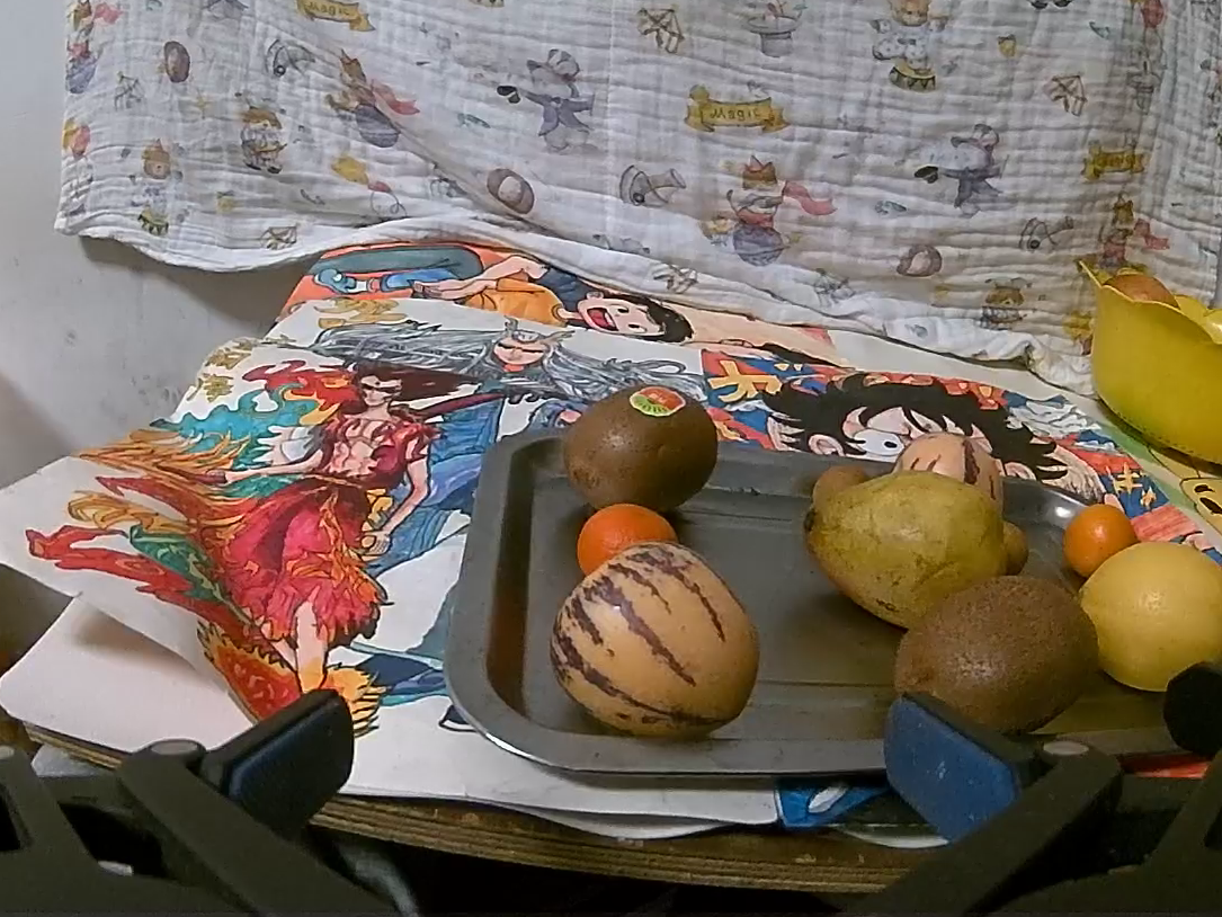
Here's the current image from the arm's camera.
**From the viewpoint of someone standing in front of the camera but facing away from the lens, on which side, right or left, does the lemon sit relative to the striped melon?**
Right

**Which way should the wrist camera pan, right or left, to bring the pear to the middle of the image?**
Right

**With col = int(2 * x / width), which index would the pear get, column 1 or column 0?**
Column 1

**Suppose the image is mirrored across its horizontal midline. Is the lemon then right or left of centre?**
Right

